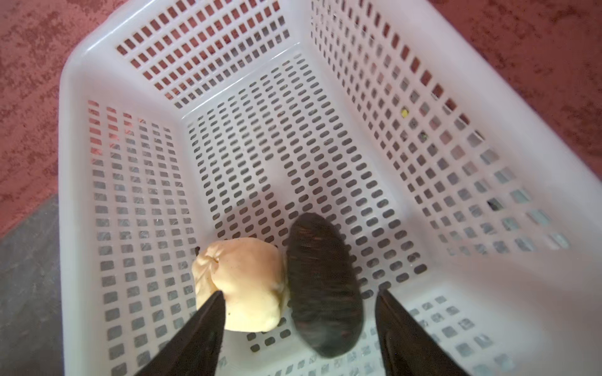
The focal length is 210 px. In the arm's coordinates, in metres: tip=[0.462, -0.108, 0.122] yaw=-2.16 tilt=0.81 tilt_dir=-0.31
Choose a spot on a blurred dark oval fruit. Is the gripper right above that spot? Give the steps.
Blurred dark oval fruit: at (322, 286)
Where the gripper would land: (318, 290)
Gap right in the image ≈ 0.003 m
Gap up in the image ≈ 0.002 m
Image right, in the arm's axes = (cos(yaw), sin(yaw)) = (cos(-2.16), sin(-2.16)) = (-0.556, -0.831)
Image up, in the arm's axes = (-sin(yaw), cos(yaw)) = (0.831, -0.556)
Move = gap right × image right + gap up × image up = 0.003 × (-0.556, -0.831) + 0.002 × (0.831, -0.556) = (0.000, -0.004) m
Target = tip + move = (0.462, -0.108) + (0.000, -0.004) = (0.462, -0.112) m
Length of the move = √(0.000² + (-0.004)²) = 0.004 m
Lined up (within 0.02 m)? 0.004 < 0.02, so yes
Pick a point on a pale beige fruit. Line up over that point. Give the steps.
Pale beige fruit: at (244, 279)
Where the gripper would land: (318, 290)
Gap right in the image ≈ -0.054 m
Gap up in the image ≈ 0.004 m
Image right, in the arm's axes = (cos(yaw), sin(yaw)) = (cos(-2.16), sin(-2.16)) = (-0.556, -0.831)
Image up, in the arm's axes = (-sin(yaw), cos(yaw)) = (0.831, -0.556)
Move = gap right × image right + gap up × image up = -0.054 × (-0.556, -0.831) + 0.004 × (0.831, -0.556) = (0.033, 0.043) m
Target = tip + move = (0.462, -0.108) + (0.033, 0.043) = (0.495, -0.065) m
Length of the move = √(0.033² + 0.043²) = 0.054 m
Lined up to begin with (within 0.02 m)? 0.054 ≥ 0.02, so no
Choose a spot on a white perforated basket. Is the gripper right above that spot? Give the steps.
White perforated basket: at (228, 65)
Where the gripper would land: (318, 290)
Gap right in the image ≈ -0.108 m
Gap up in the image ≈ 0.221 m
Image right, in the arm's axes = (cos(yaw), sin(yaw)) = (cos(-2.16), sin(-2.16)) = (-0.556, -0.831)
Image up, in the arm's axes = (-sin(yaw), cos(yaw)) = (0.831, -0.556)
Move = gap right × image right + gap up × image up = -0.108 × (-0.556, -0.831) + 0.221 × (0.831, -0.556) = (0.244, -0.033) m
Target = tip + move = (0.462, -0.108) + (0.244, -0.033) = (0.706, -0.141) m
Length of the move = √(0.244² + (-0.033)²) = 0.246 m
Lined up (within 0.02 m)? 0.246 ≥ 0.02, so no
